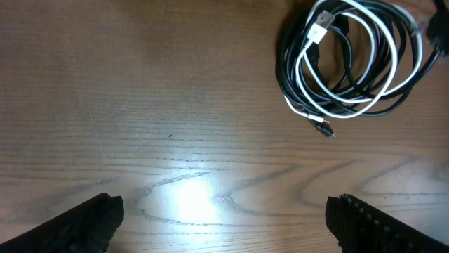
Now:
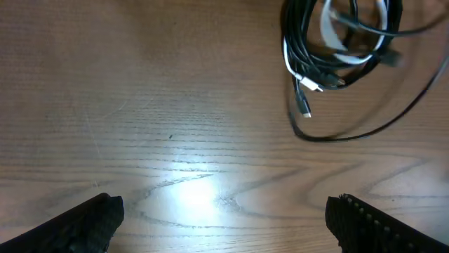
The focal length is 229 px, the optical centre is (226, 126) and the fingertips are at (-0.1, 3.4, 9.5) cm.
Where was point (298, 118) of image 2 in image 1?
[292, 118]
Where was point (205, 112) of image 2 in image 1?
[203, 112]
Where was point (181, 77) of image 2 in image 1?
[180, 79]
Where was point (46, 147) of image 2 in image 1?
[52, 146]
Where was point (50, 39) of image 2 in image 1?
[59, 44]
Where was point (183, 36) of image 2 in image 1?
[182, 42]
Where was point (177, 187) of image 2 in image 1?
[177, 185]
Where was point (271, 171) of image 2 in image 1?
[267, 168]
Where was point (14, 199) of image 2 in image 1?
[20, 196]
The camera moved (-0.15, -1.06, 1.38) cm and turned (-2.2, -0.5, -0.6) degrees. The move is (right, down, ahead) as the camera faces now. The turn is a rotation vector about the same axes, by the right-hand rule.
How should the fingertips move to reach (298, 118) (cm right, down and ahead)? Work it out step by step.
Match in image 1: (292, 118)
Lens distortion: small
Corrected for the turn = (292, 118) rotated by (2.2, 0.5, 0.6) degrees = (294, 110)
Parallax in y = 110 - 118 = -8 px, too small to triangulate
Depth by eye ≈ 25.6 cm
Right of the camera = (x - centre x) · depth / focal length = (298 - 226) · 25.6 / 229 = 8.0 cm
Down from the camera = (y - centre y) · depth / focal length = (118 - 126) · 25.6 / 229 = -0.9 cm
Offset = (right, down, depth) - fingertips = (8.0, -0.9, 25.6) - (-0.1, 3.4, 9.5) = (8.1, -4.3, 16.1) cm
Between the fingers? no
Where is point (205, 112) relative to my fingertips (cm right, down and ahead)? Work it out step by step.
Match in image 1: (203, 112)
Lens distortion: small
Corrected for the turn = (203, 112) rotated by (2.2, 0.5, 0.6) degrees = (205, 103)
Parallax in y = 103 - 112 = -9 px, too small to triangulate
Depth by eye ≈ 23.2 cm
Right of the camera = (x - centre x) · depth / focal length = (205 - 226) · 23.2 / 229 = -2.1 cm
Down from the camera = (y - centre y) · depth / focal length = (112 - 126) · 23.2 / 229 = -1.4 cm
Offset = (right, down, depth) - fingertips = (-2.1, -1.4, 23.2) - (-0.1, 3.4, 9.5) = (-2.0, -4.8, 13.7) cm
Between the fingers? no
